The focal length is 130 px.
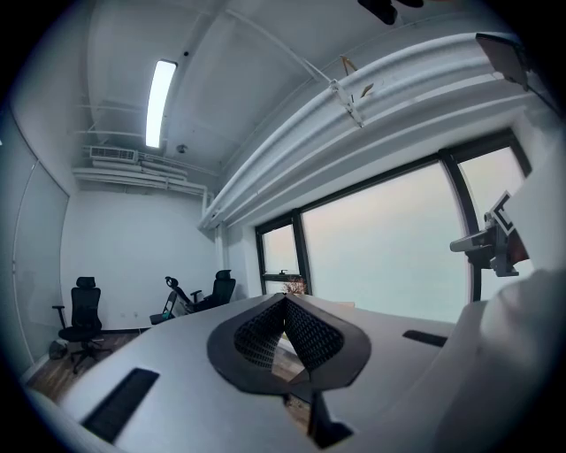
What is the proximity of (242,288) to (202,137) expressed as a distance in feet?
9.025

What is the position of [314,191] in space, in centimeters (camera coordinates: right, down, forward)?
(31.1, -35.9, 128.4)

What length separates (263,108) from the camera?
1592 mm

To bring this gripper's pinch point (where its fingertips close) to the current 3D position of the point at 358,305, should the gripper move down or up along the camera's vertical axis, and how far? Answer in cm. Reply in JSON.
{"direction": "down", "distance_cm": 77.7}

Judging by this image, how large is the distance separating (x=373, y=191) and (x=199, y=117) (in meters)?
2.540

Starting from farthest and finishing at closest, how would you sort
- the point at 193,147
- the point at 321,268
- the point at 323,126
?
the point at 193,147
the point at 321,268
the point at 323,126

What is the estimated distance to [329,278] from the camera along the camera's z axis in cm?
145.6

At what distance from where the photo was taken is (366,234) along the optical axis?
1.194 m

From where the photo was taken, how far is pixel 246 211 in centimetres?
214.0

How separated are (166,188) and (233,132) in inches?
66.03

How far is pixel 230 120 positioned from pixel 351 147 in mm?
1870

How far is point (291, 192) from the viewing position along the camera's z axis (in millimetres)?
1456

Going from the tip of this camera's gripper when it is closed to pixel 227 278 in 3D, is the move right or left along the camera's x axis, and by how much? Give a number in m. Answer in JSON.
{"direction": "left", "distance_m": 0.872}

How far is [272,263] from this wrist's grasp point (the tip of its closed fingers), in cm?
208.0

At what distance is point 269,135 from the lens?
161.6 centimetres

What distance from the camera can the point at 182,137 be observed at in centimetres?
170.7

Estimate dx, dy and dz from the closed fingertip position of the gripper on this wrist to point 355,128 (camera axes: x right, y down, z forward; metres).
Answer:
(0.514, -0.772, 0.661)

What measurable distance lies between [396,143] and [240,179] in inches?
54.06

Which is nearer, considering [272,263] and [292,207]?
[292,207]

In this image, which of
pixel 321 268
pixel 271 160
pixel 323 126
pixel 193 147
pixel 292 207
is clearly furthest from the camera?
pixel 193 147

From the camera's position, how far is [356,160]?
3.108 feet

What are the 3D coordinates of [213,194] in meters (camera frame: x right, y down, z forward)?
(-1.527, -0.735, 2.703)

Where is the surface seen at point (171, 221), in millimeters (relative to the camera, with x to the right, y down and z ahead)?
(-2270, -121, 2250)

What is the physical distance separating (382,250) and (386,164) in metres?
0.773

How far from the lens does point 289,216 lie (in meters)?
1.828

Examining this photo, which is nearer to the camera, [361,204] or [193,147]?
[361,204]
